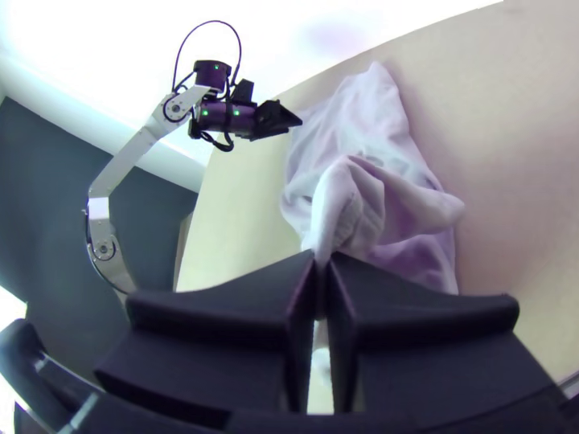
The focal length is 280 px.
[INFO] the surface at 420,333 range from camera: 4 cm.
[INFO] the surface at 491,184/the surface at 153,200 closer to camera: The surface at 491,184.
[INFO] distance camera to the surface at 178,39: 54 cm.
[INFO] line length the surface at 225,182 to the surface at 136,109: 57 cm.
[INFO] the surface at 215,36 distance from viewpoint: 53 cm.
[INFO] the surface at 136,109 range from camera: 91 cm.
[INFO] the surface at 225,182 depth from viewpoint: 74 cm.
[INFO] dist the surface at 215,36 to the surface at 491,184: 63 cm.
